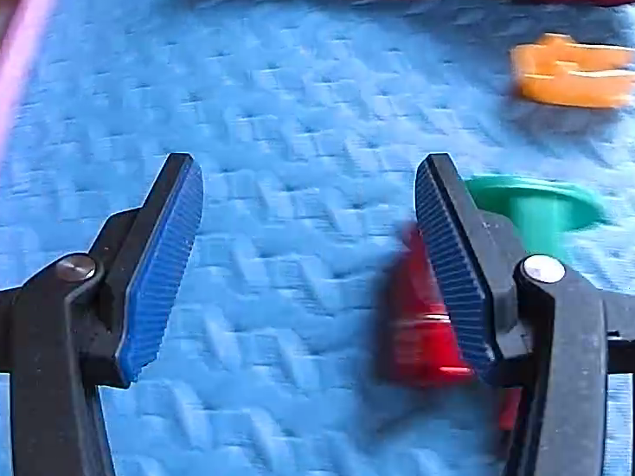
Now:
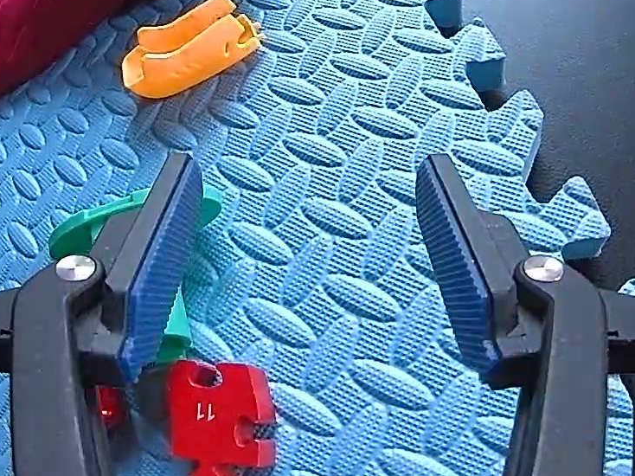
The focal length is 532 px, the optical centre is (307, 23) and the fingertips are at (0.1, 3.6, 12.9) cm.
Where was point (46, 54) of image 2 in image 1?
out of view
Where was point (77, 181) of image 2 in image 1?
[438, 128]
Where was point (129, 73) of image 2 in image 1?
[528, 64]
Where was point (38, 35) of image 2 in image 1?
out of view
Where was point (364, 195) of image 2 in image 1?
out of view
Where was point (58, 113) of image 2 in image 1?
[413, 51]
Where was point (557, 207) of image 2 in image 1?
out of view
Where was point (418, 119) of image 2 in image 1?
out of view
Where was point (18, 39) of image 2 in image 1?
out of view
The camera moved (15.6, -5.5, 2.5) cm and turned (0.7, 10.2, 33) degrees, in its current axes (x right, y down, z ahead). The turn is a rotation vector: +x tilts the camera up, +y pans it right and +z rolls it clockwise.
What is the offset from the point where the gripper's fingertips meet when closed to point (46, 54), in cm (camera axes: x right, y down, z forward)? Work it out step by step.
Match in image 1: out of view, so can't triangulate
Estimated depth ≈ 31.3 cm
Right of the camera ≈ -16.8 cm
Down from the camera ≈ 2.0 cm
From the fingertips = (right, down, depth) − fingertips = (-16.8, 2.0, 31.3) − (0.1, 3.6, 12.9) = (-16.9, -1.6, 18.4) cm
If I closed now, would that point be between the fingertips? no
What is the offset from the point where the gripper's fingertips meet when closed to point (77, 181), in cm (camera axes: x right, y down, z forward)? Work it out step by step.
Match in image 1: (438, 128)
Lens distortion: too large to triangulate
Estimated depth ≈ 24.5 cm
Right of the camera ≈ -11.7 cm
Down from the camera ≈ 8.0 cm
From the fingertips = (right, down, depth) − fingertips = (-11.7, 8.0, 24.5) − (0.1, 3.6, 12.9) = (-11.8, 4.4, 11.6) cm
If I closed now, would that point be between the fingertips? no
